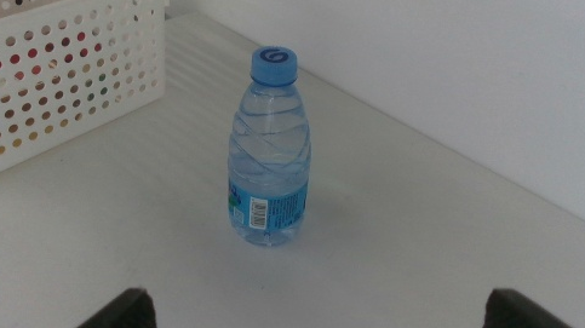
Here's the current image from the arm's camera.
What is the Euclidean distance between pixel x=66, y=193 and pixel x=472, y=32 (m)?

0.402

Tell me the distance from the camera to pixel x=298, y=96. [m]

0.399

what's the real distance pixel x=332, y=49 to pixel x=440, y=124
[m]

0.159

What depth does the camera see pixel x=66, y=193 at (m)?

0.489

How far away from the viewer does pixel x=472, y=32 sit (m)?

0.522

Which sits closer to the camera, pixel x=39, y=141 or pixel x=332, y=49, in this frame?

pixel x=39, y=141

Pixel x=425, y=85 — depth (m)?

0.582

